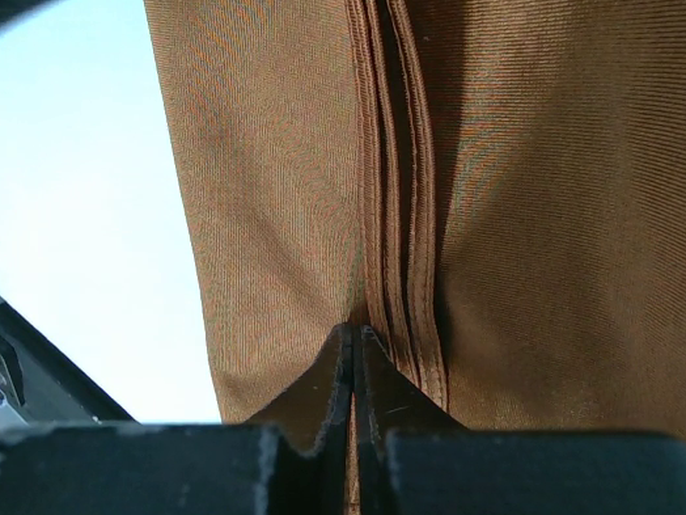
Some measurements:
The stacked hems at [394, 155] nearer to the lens than the surface at [84, 361]? Yes
Would you say the surface at [629, 413] lies more than 7 centimetres from where the camera is? Yes
which of the surface at [153, 395] and the surface at [549, 400] does the camera see from farther away The surface at [153, 395]
